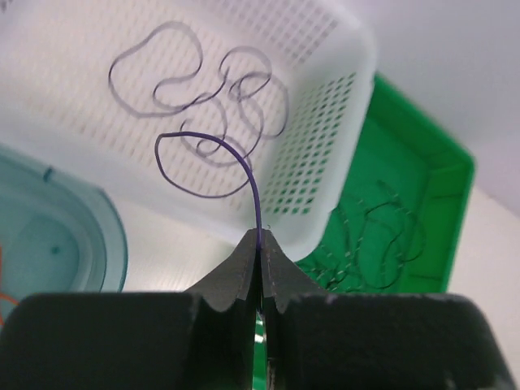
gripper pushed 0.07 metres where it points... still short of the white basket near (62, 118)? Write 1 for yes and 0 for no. 1
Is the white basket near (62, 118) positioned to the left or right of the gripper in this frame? Left
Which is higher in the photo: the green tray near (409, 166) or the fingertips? The green tray near (409, 166)
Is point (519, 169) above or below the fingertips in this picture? Above
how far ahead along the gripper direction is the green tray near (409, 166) 10.1 inches
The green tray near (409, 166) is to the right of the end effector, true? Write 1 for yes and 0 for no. 1
